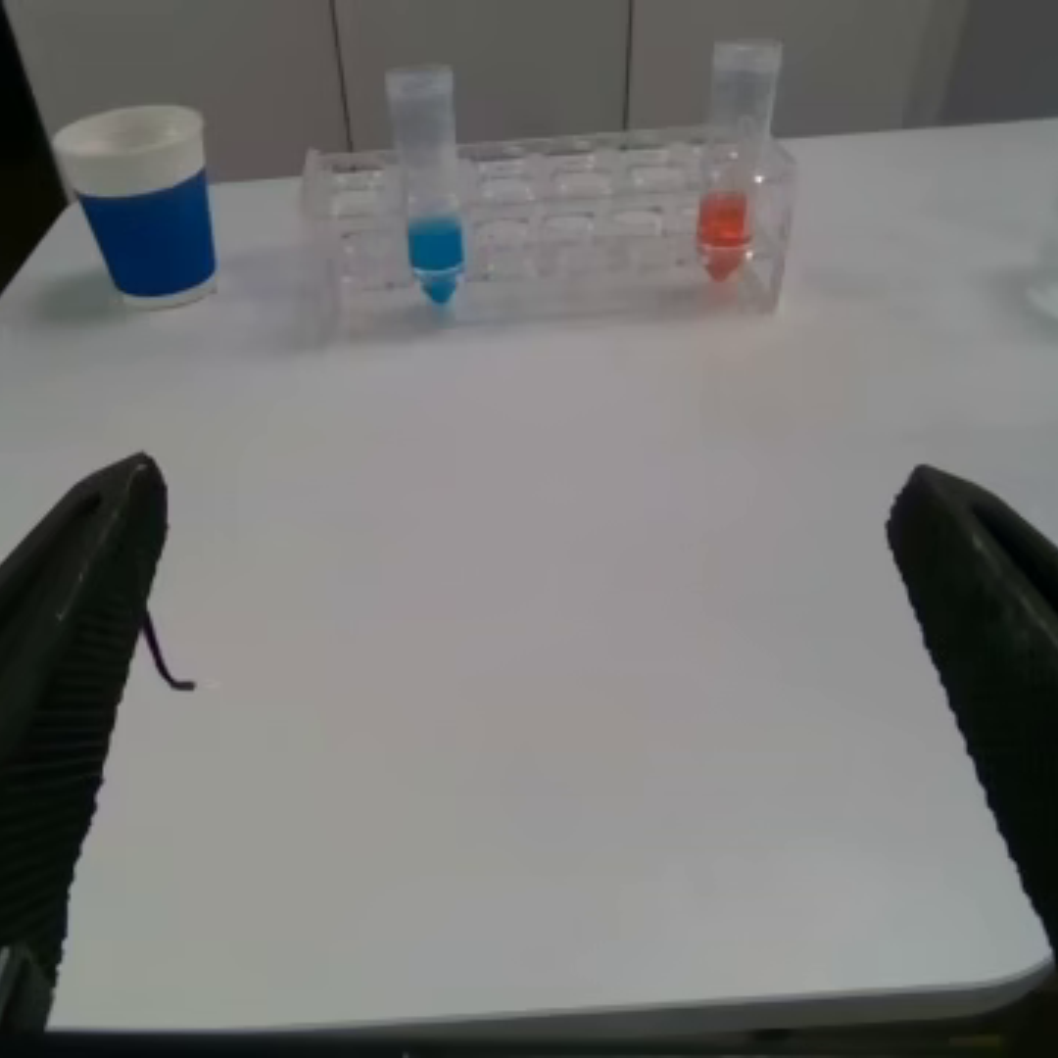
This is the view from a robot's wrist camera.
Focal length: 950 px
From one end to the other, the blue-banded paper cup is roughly 10.6 cm.
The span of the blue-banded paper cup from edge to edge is 6.2 cm.
